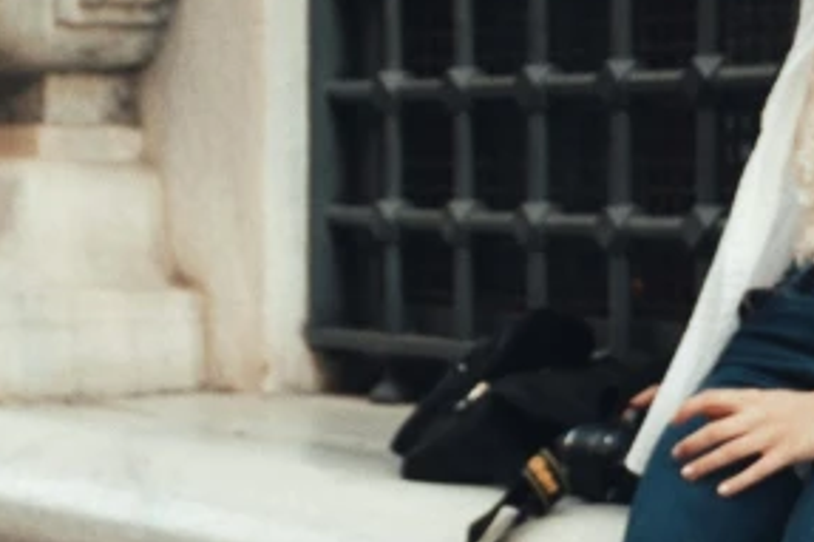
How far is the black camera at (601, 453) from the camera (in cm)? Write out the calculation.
Endpoints: (622, 413), (622, 501)
Physical size ~ 9.2 cm
Size in the image = 501 - 413 = 88 px
Focal length ~ 3190 px
Distance from the camera = focal length * physical size / size in the image = 3190 * 9.2 / 88 = 333.5 cm
